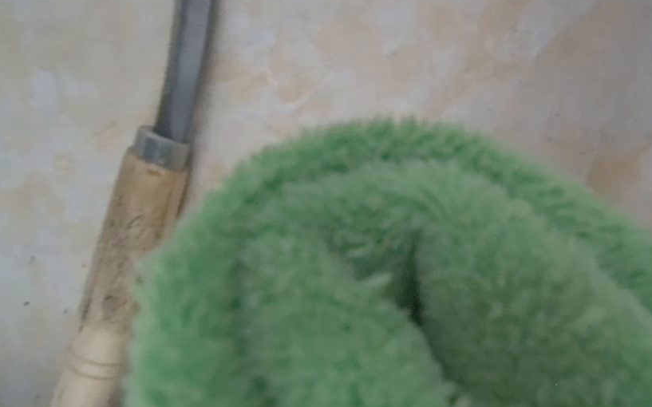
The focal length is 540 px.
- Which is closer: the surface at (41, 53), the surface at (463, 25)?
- The surface at (463, 25).
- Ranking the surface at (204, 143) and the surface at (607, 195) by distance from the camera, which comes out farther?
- The surface at (204, 143).
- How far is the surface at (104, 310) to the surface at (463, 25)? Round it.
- 6 inches.
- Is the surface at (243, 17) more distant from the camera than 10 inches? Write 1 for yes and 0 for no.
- 0
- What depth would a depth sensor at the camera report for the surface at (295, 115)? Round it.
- 8 inches.
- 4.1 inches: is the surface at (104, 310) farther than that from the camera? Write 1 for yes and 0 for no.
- 1
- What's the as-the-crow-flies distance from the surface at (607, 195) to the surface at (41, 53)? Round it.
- 9 inches.
